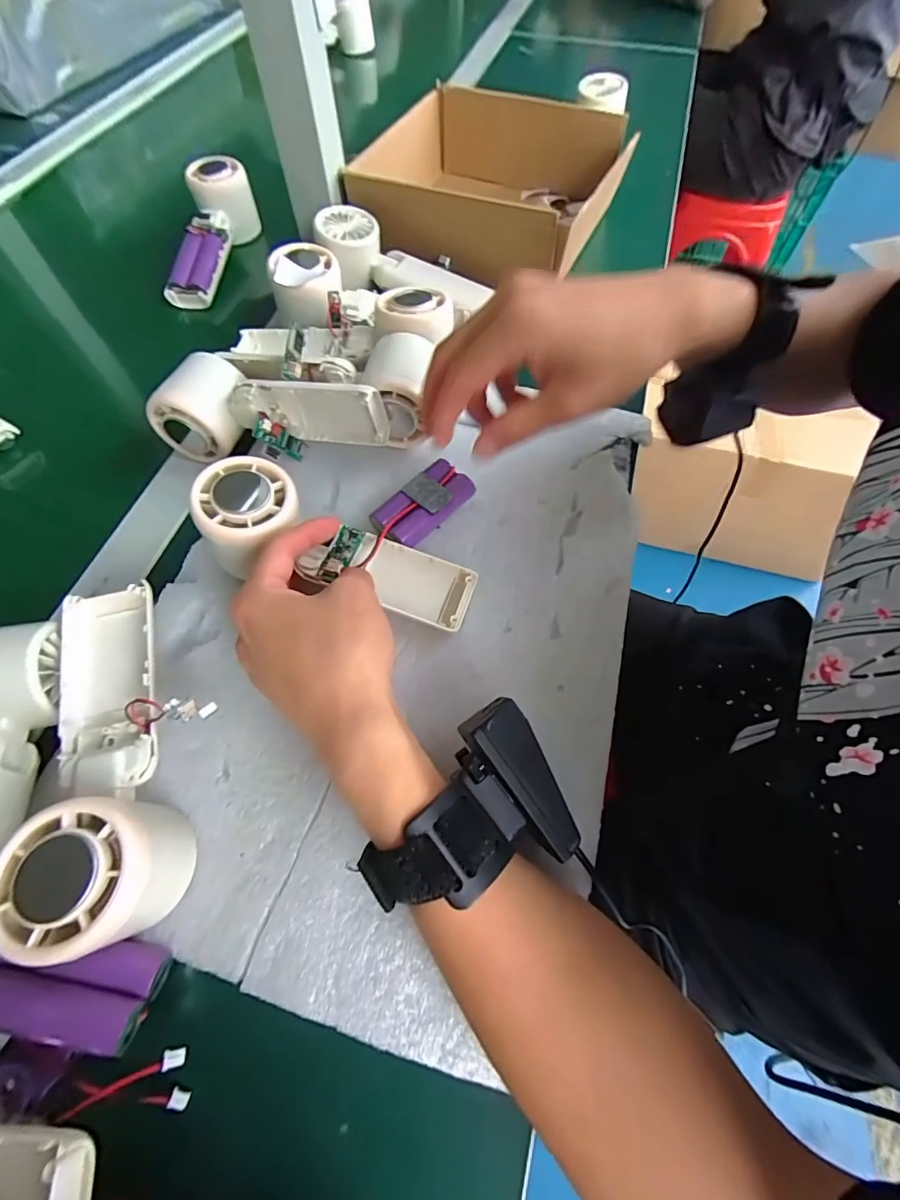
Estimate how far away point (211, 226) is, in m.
0.44
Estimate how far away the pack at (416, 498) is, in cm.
31.3
